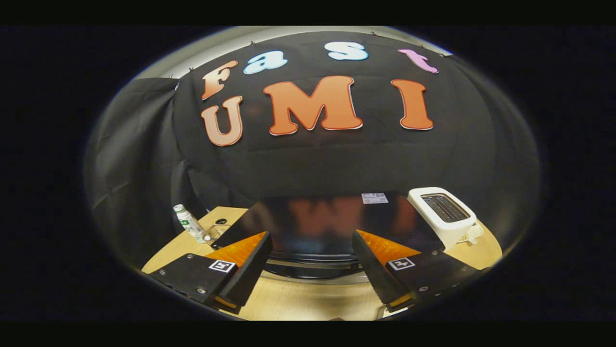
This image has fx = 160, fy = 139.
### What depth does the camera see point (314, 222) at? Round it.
27 centimetres from the camera.

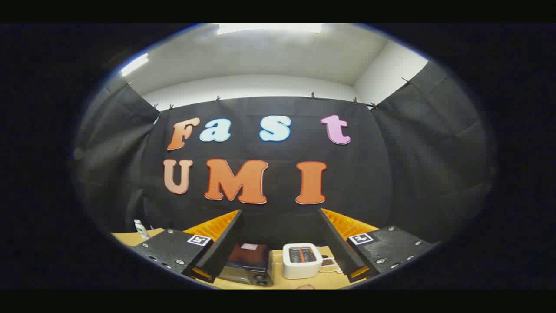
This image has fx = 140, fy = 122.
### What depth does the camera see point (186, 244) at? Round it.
6 centimetres from the camera.

